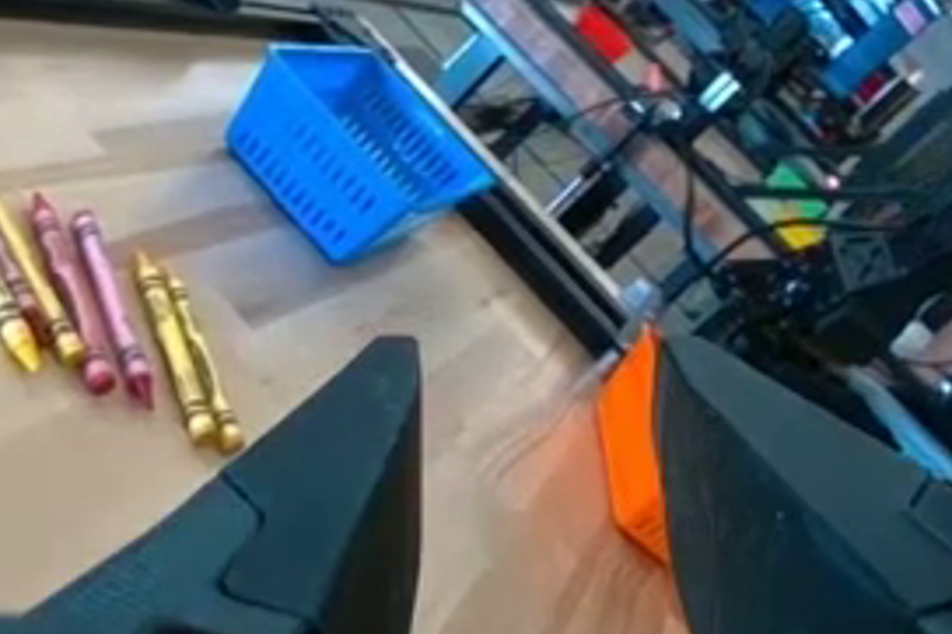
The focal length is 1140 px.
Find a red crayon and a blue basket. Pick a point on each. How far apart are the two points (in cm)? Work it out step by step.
Red crayon: pixel (71, 288), depth ≈ 38.8 cm
Blue basket: pixel (365, 166), depth ≈ 54.8 cm
Difference across the image ≈ 10.1 cm
Depth difference = 54.8 - 38.8 = 16.0 cm
Distance = √(difference across the image² + depth difference²) = √(10.1² + 16.0²) = 18.9 cm
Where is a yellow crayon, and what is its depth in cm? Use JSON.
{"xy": [1, 309], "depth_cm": 35.4}
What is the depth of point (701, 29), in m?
2.596
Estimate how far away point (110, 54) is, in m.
0.558
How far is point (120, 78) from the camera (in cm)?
54.8
